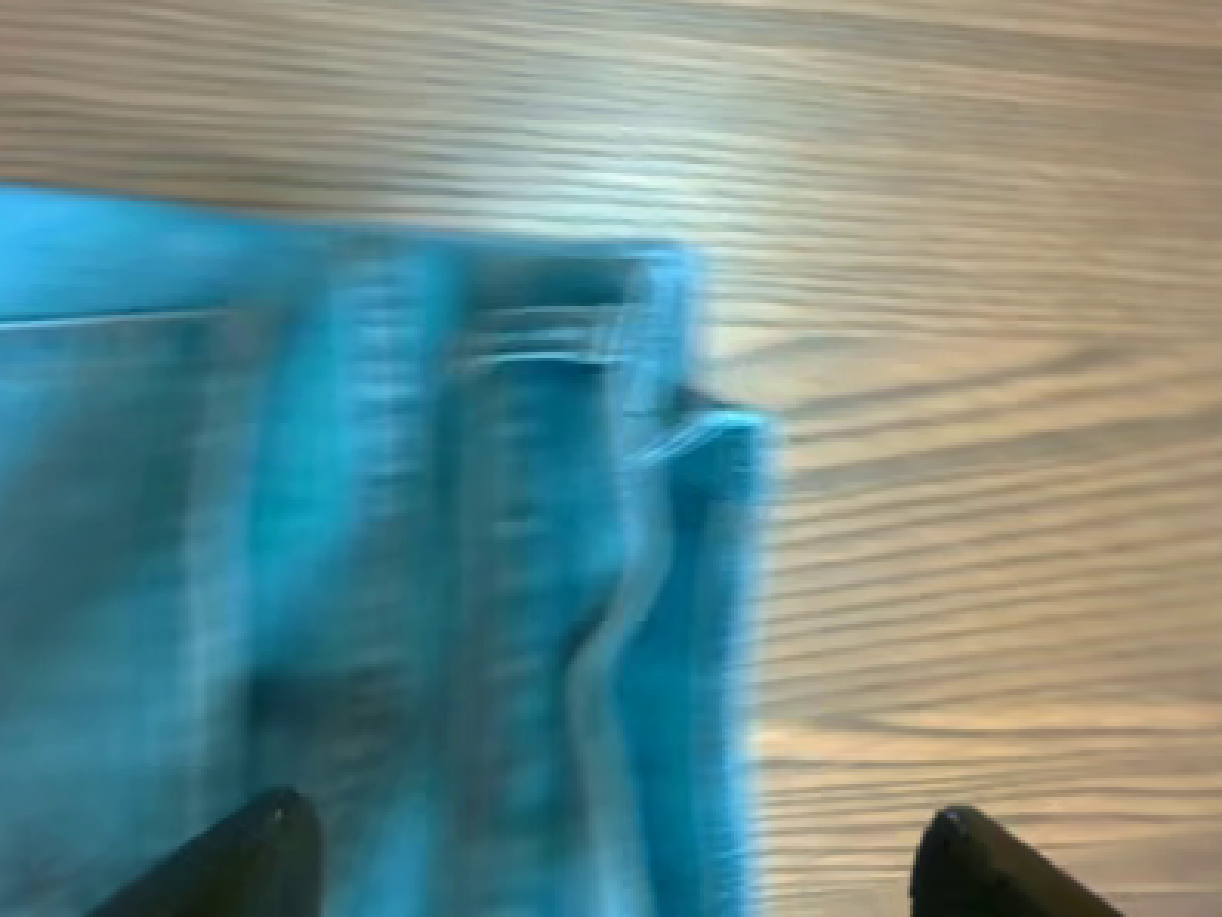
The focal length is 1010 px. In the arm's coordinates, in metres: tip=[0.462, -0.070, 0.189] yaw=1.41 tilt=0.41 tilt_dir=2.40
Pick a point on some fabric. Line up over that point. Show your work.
Fabric: at (174, 510)
Going straight down, the gripper lands at: (462, 527)
Error right in the image ~ -0.076 m
Error up in the image ~ 0.006 m
Image right, in the arm's axes = (cos(yaw), sin(yaw)) = (cos(1.41), sin(1.41)) = (0.160, 0.987)
Image up, in the arm's axes = (-sin(yaw), cos(yaw)) = (-0.987, 0.160)
Move = error right * image right + error up * image up = -0.076 * (0.160, 0.987) + 0.006 * (-0.987, 0.160) = (-0.018, -0.074) m
Goal = tip + move = (0.462, -0.070) + (-0.018, -0.074) = (0.444, -0.144) m
Length of the move = sqrt((-0.018)**2 + (-0.074)**2) = 0.076 m
Lined up already (within 0.02 m)? 0.076 >= 0.02, so no
